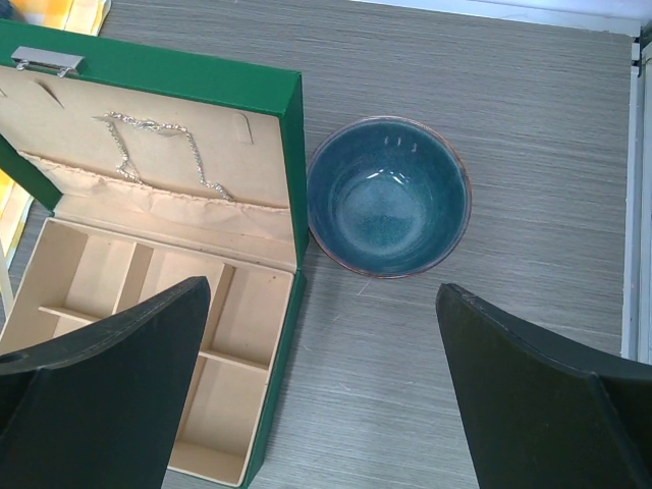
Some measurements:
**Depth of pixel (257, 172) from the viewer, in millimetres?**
Around 251mm

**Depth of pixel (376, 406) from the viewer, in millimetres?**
Around 353mm

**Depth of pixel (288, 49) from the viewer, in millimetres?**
Around 437mm

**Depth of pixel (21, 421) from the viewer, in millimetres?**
Around 60mm

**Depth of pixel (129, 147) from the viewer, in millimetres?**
Around 261mm

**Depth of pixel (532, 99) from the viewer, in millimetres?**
Around 413mm

